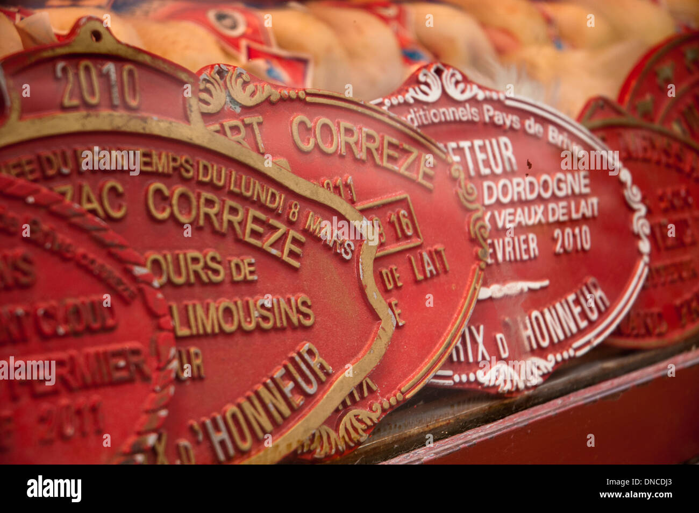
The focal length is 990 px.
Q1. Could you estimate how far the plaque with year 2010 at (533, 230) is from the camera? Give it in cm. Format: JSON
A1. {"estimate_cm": 61.6}

